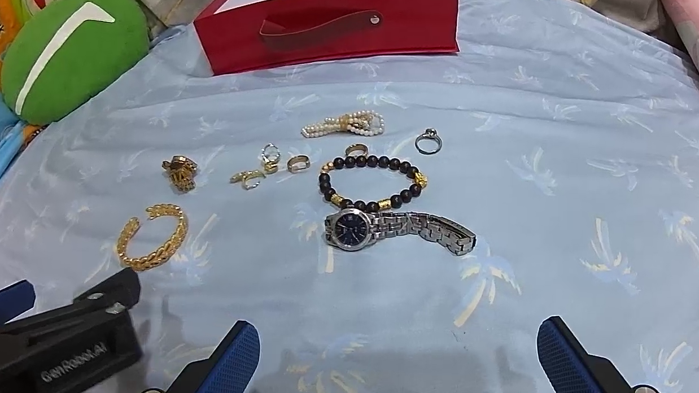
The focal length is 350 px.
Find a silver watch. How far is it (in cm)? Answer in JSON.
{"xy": [352, 228], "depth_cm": 20.0}
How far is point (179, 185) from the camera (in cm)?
23.7
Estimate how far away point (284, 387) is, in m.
0.147
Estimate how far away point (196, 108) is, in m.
0.333
